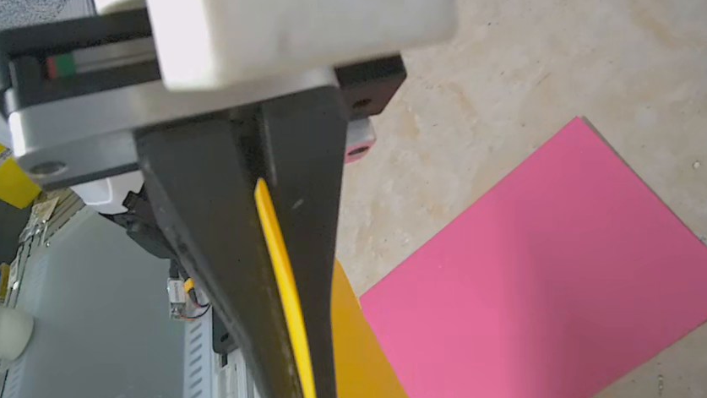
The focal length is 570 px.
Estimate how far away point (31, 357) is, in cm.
76.4
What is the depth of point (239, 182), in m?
0.12
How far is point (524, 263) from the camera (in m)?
0.37
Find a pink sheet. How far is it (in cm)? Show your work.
Position in the image: (564, 279)
Endpoints: (477, 201), (604, 385)
Apparent size = √((604 − 477)² + (385 − 201)²) = 224 px
Real size ≈ 13.7 cm
Depth = focal length × real size ÷ apparent size = 570 × 13.7 ÷ 224 = 34.9 cm
